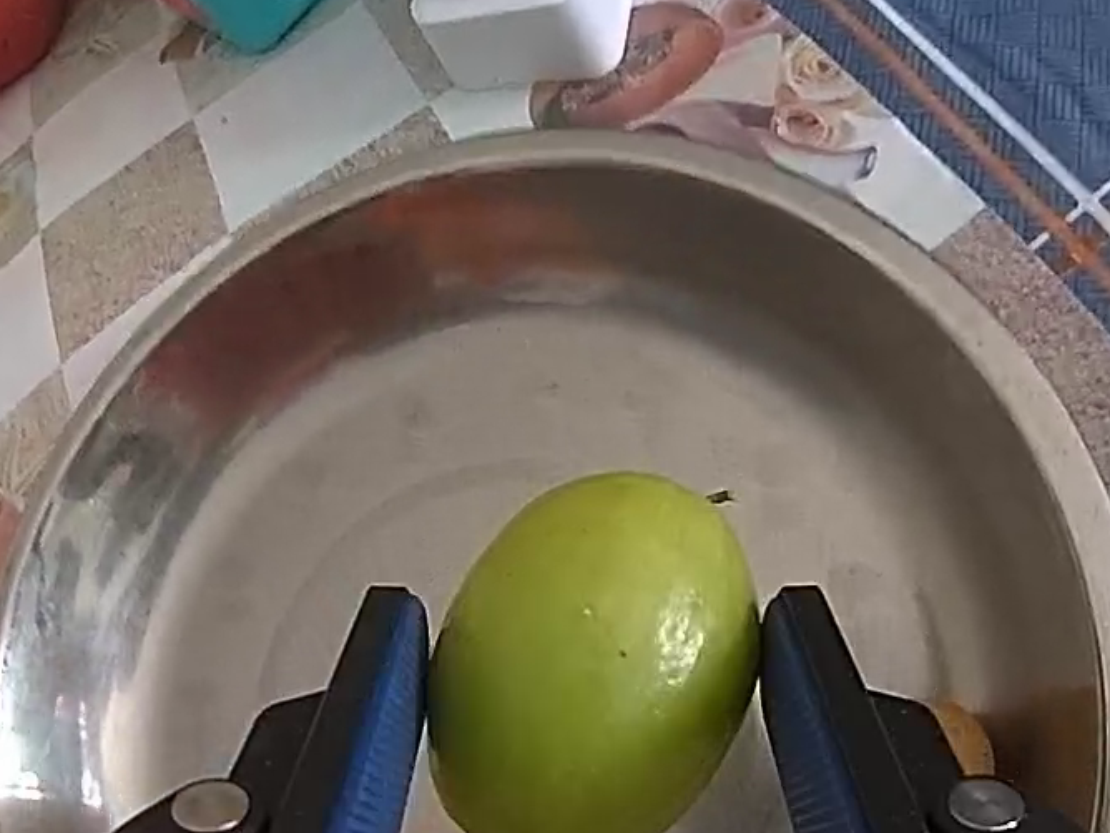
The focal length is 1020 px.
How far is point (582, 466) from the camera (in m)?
0.209
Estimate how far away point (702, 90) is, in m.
0.242
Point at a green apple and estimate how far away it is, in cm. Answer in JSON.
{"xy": [592, 662], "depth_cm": 11.3}
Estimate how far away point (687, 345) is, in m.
0.208
